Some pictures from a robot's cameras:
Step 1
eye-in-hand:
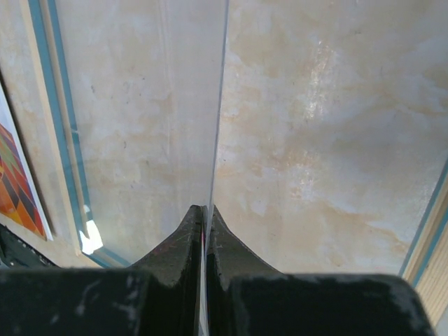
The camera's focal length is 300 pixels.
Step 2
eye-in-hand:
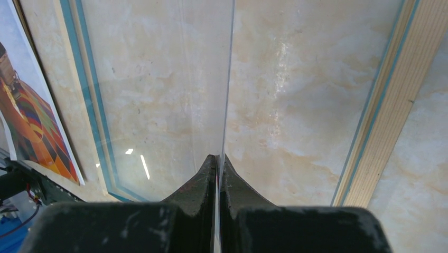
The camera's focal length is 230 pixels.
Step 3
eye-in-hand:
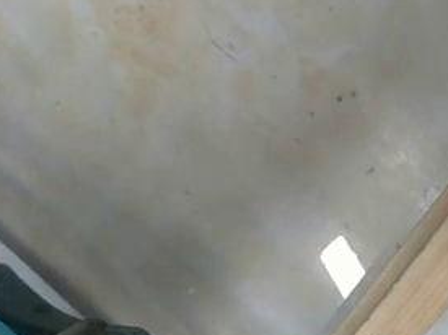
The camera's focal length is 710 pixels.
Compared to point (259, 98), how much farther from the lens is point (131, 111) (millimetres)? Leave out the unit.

39

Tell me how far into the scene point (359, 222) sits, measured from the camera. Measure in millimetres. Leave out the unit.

248

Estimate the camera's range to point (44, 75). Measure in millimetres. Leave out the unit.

313

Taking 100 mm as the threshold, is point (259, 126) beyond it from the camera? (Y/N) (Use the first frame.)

Y.

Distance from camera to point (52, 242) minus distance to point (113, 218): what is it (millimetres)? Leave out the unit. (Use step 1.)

124

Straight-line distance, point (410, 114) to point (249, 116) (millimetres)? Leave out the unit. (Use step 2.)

111

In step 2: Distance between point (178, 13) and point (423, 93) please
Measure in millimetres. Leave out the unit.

187

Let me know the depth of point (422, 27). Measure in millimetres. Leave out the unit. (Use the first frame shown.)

130

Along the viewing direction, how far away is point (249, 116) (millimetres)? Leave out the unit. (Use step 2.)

200

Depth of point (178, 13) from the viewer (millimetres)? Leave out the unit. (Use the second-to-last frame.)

197

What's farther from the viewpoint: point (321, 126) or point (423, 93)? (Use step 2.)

point (321, 126)

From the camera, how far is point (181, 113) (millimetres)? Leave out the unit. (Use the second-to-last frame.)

240

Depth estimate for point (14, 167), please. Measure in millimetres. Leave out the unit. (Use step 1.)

414

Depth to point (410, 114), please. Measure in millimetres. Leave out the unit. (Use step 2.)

141

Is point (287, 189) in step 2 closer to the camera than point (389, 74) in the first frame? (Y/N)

N.

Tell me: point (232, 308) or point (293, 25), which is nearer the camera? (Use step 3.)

point (293, 25)

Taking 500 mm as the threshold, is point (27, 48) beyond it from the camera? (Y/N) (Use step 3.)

N.

